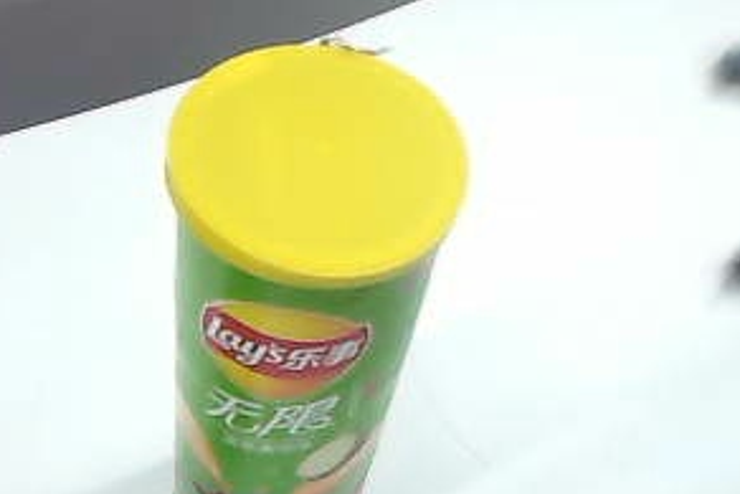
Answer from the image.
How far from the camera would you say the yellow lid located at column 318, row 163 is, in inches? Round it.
about 11 in

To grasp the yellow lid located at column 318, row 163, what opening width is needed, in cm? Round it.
about 7 cm

